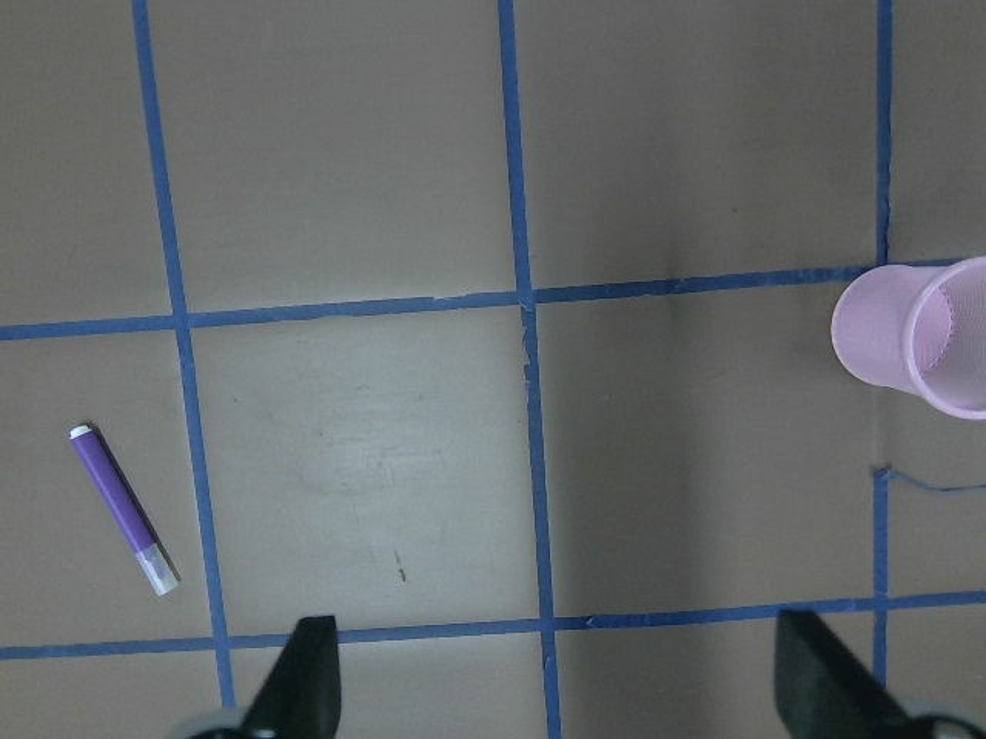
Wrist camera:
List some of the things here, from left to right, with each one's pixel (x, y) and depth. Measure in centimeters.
- purple marker: [88, 445], 50.3 cm
- pink mesh cup: [920, 331], 48.2 cm

